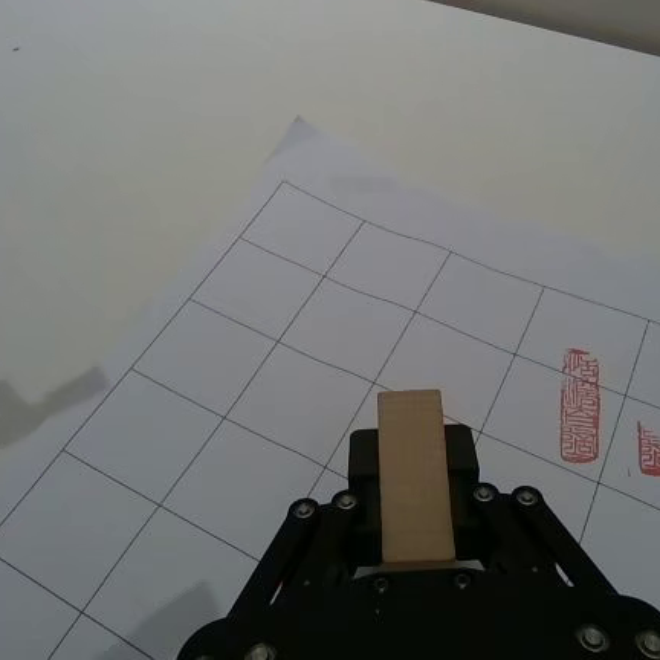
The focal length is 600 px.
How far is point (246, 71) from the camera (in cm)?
29.8
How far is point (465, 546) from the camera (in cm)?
15.1
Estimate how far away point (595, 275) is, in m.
0.233
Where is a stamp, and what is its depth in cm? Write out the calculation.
Location: (582, 370)
Edge pixels: (559, 405), (599, 405)
Size in the image = 599 - 559 = 40 px
True size: about 1.4 cm
Distance = focal length * true size / size in the image = 600 * 1.4 / 40 = 21.0 cm
